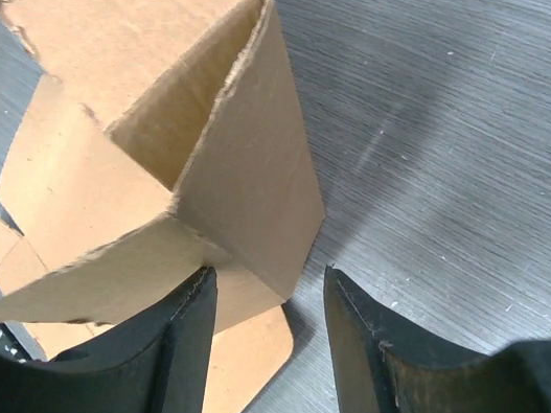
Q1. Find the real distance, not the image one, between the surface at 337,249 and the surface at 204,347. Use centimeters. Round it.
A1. roughly 16 centimeters

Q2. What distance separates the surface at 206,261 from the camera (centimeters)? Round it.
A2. roughly 14 centimeters

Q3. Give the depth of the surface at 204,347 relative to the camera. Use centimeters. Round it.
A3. roughly 12 centimeters

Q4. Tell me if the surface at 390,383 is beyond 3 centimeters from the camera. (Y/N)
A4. Y

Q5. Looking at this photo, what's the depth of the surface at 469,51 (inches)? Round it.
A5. roughly 9 inches

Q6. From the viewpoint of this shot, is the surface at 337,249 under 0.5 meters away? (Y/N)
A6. Y

